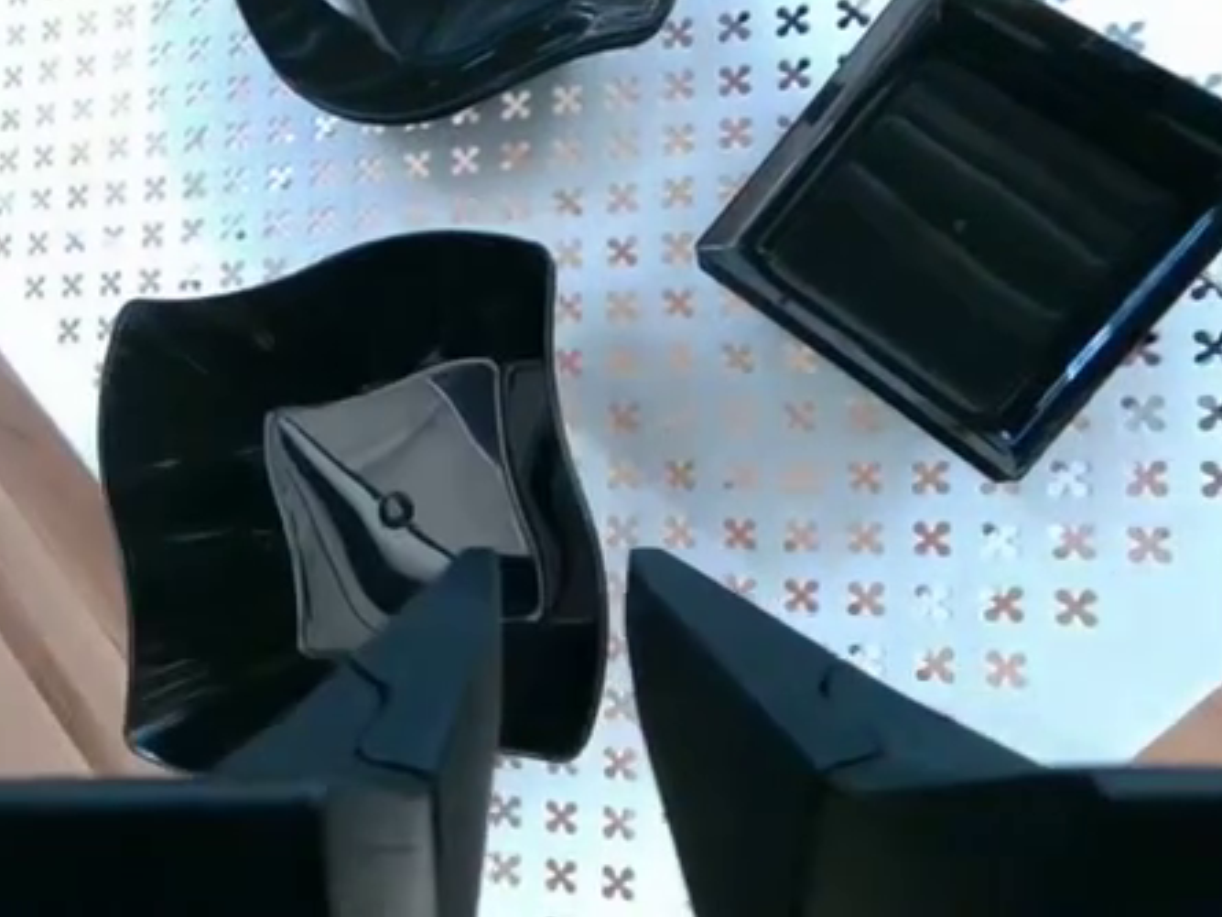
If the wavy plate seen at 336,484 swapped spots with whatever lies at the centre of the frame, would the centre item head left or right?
Left.
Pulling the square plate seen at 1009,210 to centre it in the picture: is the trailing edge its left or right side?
Right.
